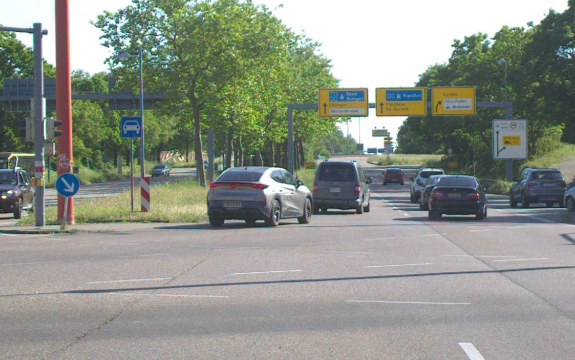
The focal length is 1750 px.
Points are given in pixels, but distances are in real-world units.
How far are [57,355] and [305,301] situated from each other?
237 inches

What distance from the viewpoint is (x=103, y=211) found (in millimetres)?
49687

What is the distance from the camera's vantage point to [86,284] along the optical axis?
23394 mm

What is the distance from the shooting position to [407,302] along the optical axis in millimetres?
20019

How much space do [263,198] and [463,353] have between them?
30.8 meters

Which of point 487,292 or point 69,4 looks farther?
point 69,4

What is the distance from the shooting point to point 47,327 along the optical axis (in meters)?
17.0

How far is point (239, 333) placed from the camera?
1643 centimetres

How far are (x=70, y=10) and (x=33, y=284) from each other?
25721 mm

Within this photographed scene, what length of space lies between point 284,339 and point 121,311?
351 centimetres

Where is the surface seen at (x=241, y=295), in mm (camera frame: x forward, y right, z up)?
(21079, -547, -1377)

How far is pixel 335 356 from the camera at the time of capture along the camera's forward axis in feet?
47.6

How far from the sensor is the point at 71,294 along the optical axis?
21266 mm

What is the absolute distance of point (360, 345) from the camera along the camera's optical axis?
15410mm

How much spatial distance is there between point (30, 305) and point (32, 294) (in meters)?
1.50

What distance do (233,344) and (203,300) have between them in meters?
4.80

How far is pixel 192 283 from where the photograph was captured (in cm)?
2335

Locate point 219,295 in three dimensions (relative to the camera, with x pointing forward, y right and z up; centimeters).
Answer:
(2107, -82, -137)

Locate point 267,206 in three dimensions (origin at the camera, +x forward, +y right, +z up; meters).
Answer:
(45.56, -0.53, -0.68)
